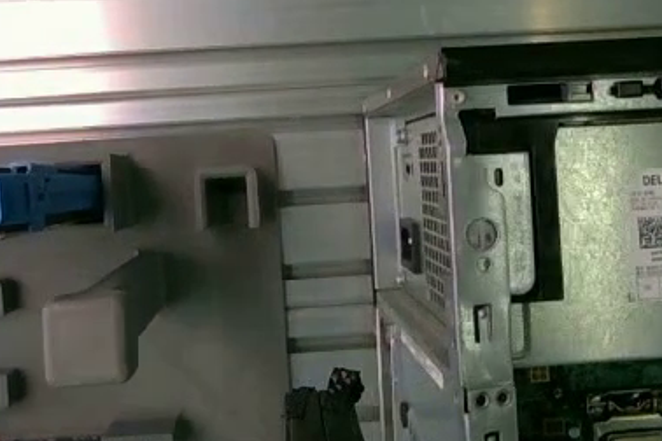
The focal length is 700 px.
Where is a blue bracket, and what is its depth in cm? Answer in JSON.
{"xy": [27, 196], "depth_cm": 22.7}
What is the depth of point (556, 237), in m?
0.209
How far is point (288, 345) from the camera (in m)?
0.373
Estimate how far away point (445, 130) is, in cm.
21.0
